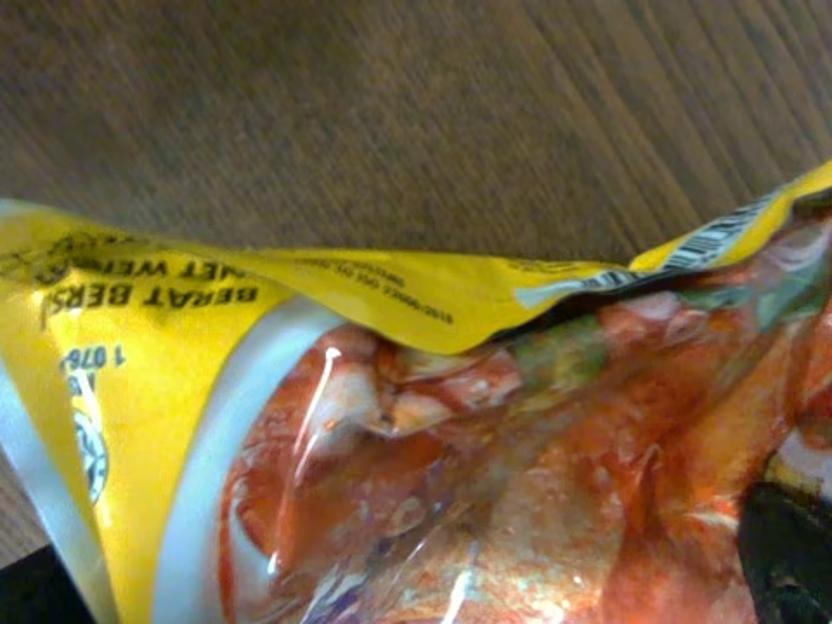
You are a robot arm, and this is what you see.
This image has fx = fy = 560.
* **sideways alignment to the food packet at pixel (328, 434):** 1.5 cm left
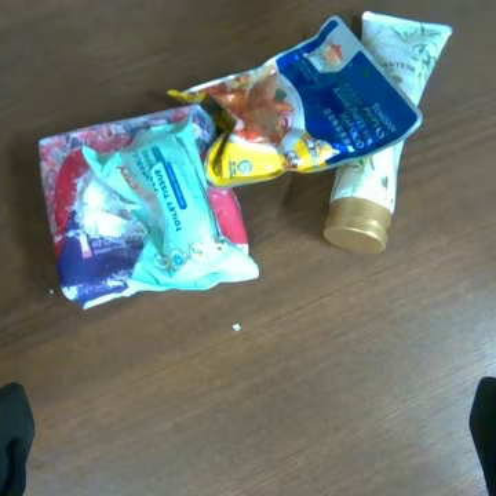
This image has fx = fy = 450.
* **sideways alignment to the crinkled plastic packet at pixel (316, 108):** 4.8 cm right
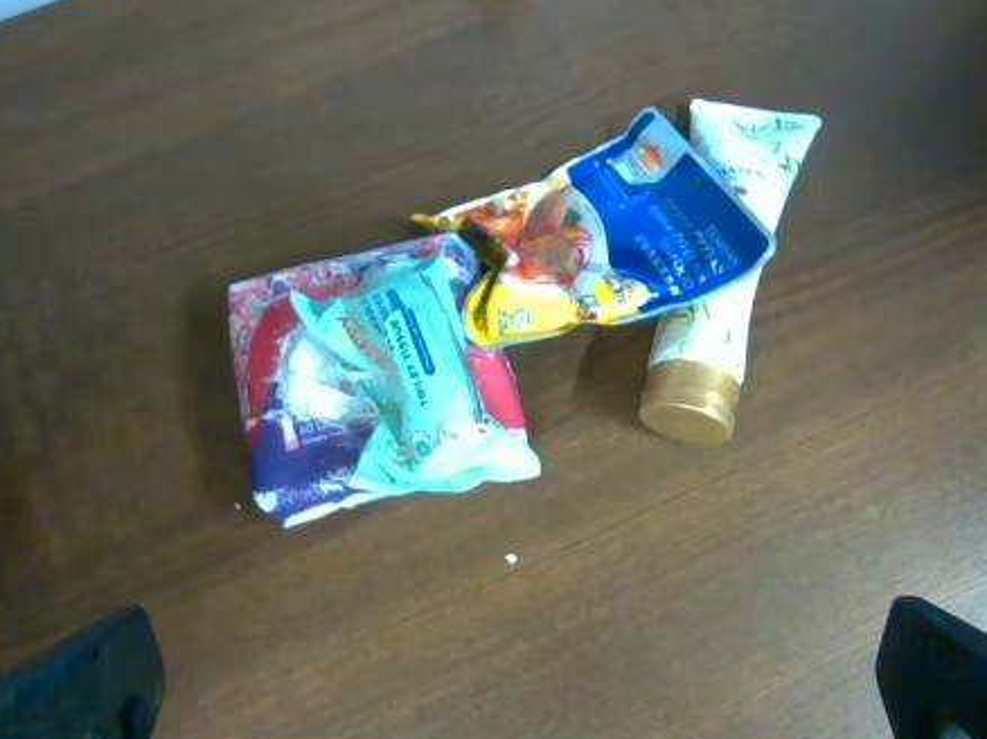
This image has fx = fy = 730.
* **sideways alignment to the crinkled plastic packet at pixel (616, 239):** 5.0 cm right
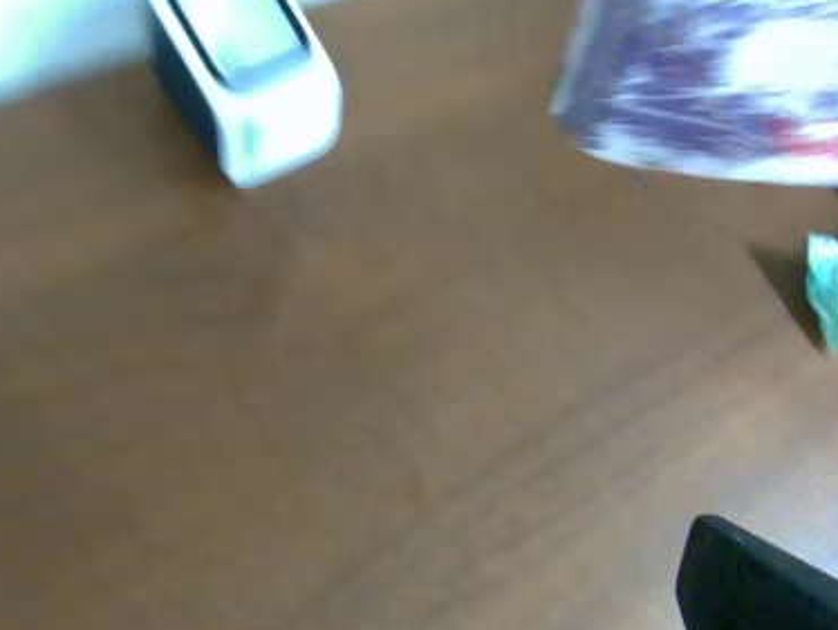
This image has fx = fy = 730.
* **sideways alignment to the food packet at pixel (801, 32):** 15.7 cm right
